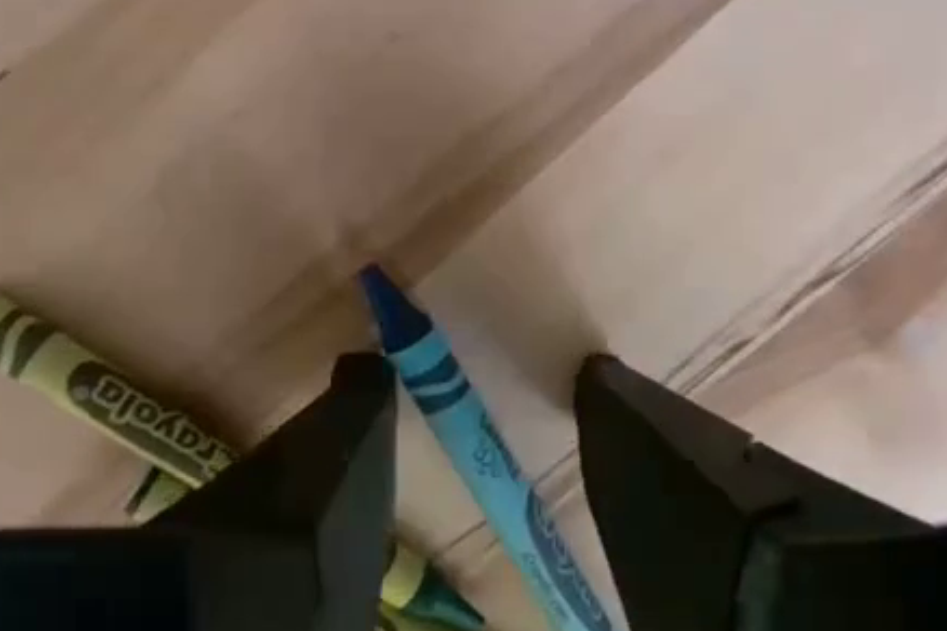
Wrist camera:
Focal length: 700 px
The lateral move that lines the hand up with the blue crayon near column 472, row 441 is 4 mm left.
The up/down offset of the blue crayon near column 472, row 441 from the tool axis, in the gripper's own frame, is 4 mm down.
